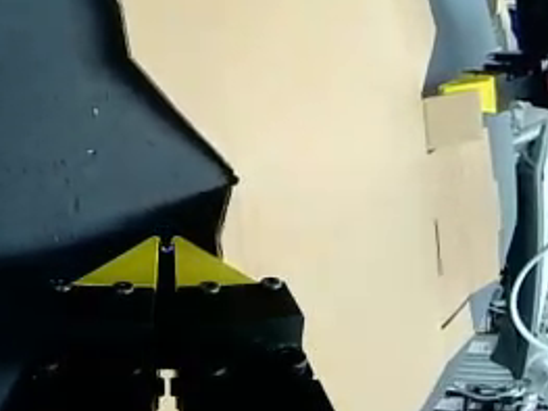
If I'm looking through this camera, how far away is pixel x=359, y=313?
19.9 centimetres, roughly.

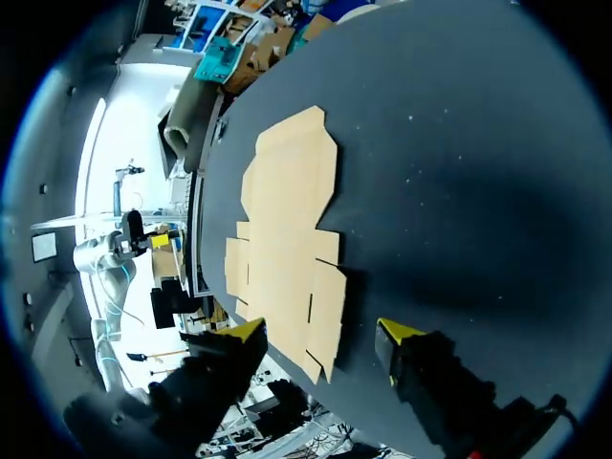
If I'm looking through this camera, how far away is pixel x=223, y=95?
151.4 centimetres, roughly.

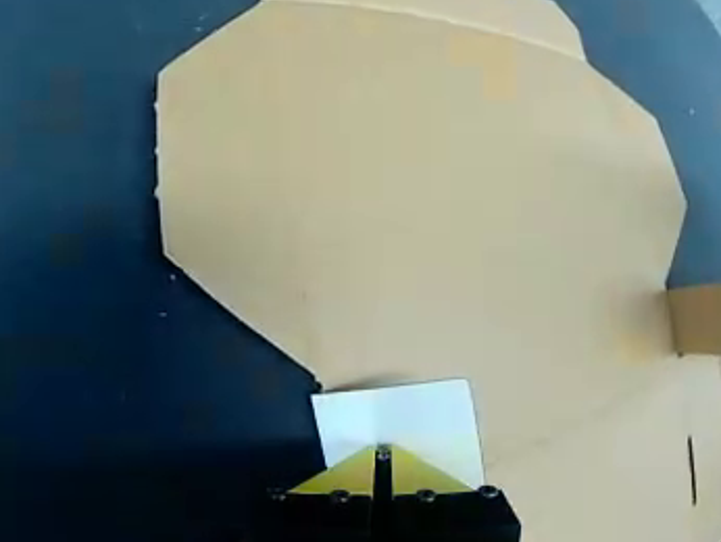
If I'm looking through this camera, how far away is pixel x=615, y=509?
14.6 centimetres, roughly.

